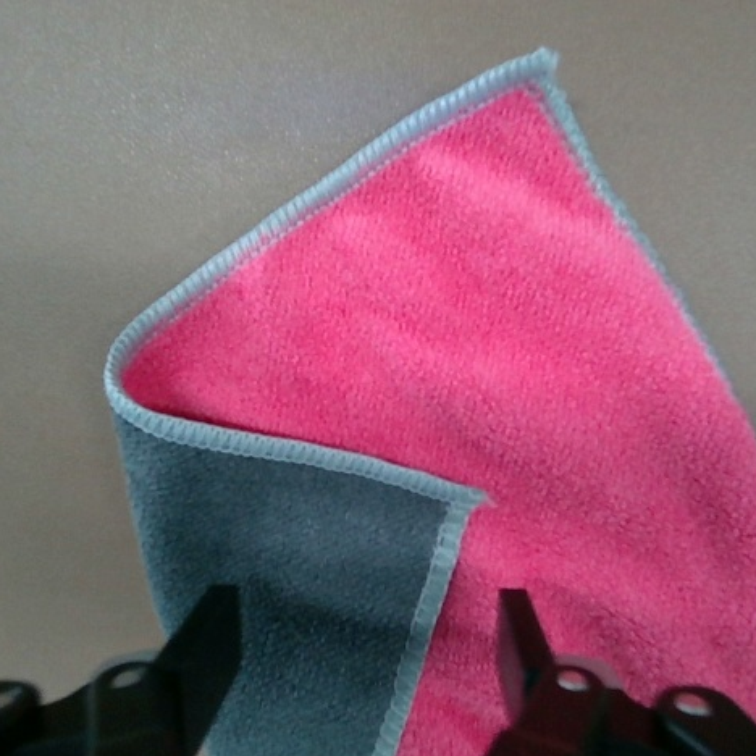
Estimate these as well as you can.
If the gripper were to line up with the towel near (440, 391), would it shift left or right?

Right, that's it.

